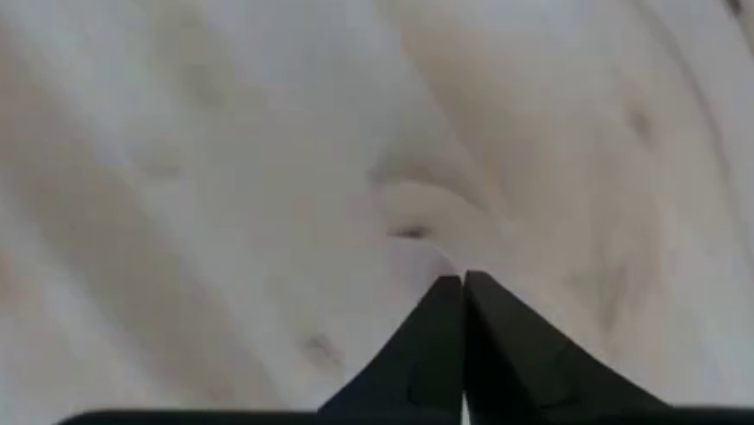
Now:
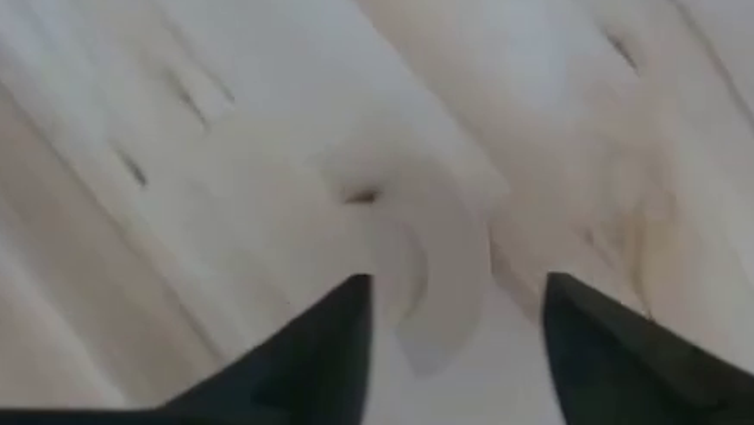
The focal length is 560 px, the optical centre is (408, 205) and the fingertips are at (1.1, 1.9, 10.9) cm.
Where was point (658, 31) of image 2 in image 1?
[674, 116]
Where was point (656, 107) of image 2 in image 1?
[656, 183]
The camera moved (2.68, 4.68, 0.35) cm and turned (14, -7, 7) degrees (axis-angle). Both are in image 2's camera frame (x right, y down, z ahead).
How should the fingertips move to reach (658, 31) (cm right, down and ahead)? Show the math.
Same point in image 1: (674, 116)
Lens distortion: small
Without the rotation = (674, 116) rotated by (-14, 7, -7) degrees = (753, 214)
Disparity in y = 214 − 31 = 183 px
Pixels from centre = 214 − 205 = 9 px
Depth = (focal length × move down − pixels from centre × move ahead) ÷ disparity = (560 × 4.68 − 9 × 0.35) ÷ 183 = (2620.8 − 3.15) ÷ 183 = 2617.65 ÷ 183 = 14.3 cm
Right of the camera = (x − centre x) × depth ÷ focal length = (658 − 408) × 14.3 ÷ 560 = 6.4 cm
Down from the camera = (y − centre y) × depth ÷ focal length = (31 − 205) × 14.3 ÷ 560 = -4.4 cm
From the fingertips = (right, down, depth) − fingertips = (6.4, -4.4, 14.3) − (1.1, 1.9, 10.9) = (5.3, -6.3, 3.4) cm
Would the fingertips close on that exact spot? no
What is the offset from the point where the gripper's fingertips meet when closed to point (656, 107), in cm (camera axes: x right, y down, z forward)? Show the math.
Same point in image 1: (656, 183)
Lens distortion: small
Without the rotation = (656, 183) rotated by (-14, 7, -7) degrees = (751, 287)
Disparity in y = 287 − 107 = 180 px
Pixels from centre = 287 − 205 = 82 px
Depth = (focal length × move down − pixels from centre × move ahead) ÷ disparity = (560 × 4.68 − 82 × 0.35) ÷ 180 = (2620.8 − 28.7) ÷ 180 = 2592.1 ÷ 180 = 14.4 cm
Right of the camera = (x − centre x) × depth ÷ focal length = (656 − 408) × 14.4 ÷ 560 = 6.4 cm
Down from the camera = (y − centre y) × depth ÷ focal length = (107 − 205) × 14.4 ÷ 560 = -2.5 cm
From the fingertips = (right, down, depth) − fingertips = (6.4, -2.5, 14.4) − (1.1, 1.9, 10.9) = (5.3, -4.4, 3.5) cm
Would the fingertips close on that exact spot? no
